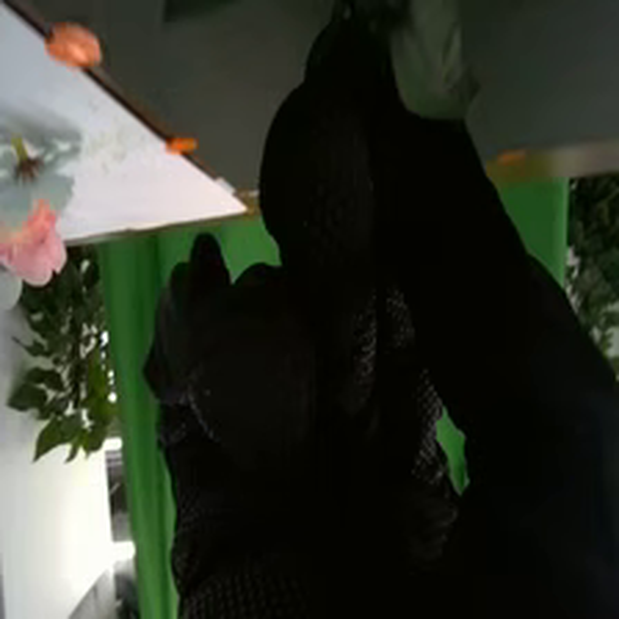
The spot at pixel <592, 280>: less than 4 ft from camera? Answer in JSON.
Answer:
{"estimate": false}
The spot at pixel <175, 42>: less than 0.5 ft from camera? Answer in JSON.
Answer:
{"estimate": true}
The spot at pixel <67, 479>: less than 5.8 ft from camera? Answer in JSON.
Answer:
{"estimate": false}
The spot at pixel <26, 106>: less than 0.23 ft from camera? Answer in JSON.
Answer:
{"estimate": false}
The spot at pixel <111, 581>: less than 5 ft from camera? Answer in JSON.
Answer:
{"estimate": false}
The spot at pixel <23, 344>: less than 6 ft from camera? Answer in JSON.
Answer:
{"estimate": false}
